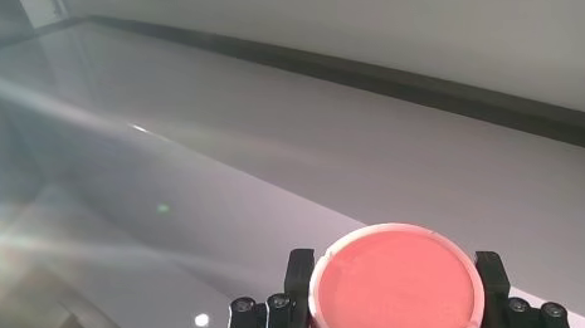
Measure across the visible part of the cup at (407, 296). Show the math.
True span ≈ 5.4 cm
Opposite edges: (310, 296), (483, 296)
Apparent span = 483 − 310 = 173 px
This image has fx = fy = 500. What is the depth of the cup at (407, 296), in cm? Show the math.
Depth = focal length × true span / apparent span = 500 × 5.4 / 173 = 15.6 cm
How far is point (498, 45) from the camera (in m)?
0.869
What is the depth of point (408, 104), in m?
1.053
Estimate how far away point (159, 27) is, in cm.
148.7
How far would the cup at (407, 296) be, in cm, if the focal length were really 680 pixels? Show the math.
Depth = focal length × true span / apparent span = 680 × 5.4 / 173 = 21.2 cm
